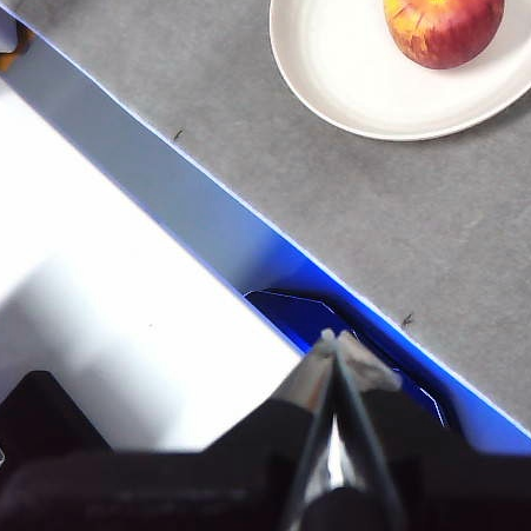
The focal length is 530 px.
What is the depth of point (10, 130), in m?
0.436
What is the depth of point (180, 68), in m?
0.409
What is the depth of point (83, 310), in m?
0.380
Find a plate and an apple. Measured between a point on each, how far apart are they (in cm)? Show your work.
Plate: pixel (339, 59), depth: about 37.5 cm
Apple: pixel (443, 10), depth: about 29.9 cm
Difference across the image: about 5.8 cm
Depth difference = 37.5 - 29.9 = 7.6 cm
Total distance = sqrt(difference across the image^2 + depth difference^2) = sqrt(5.8^2 + 7.6^2) = 9.6 cm
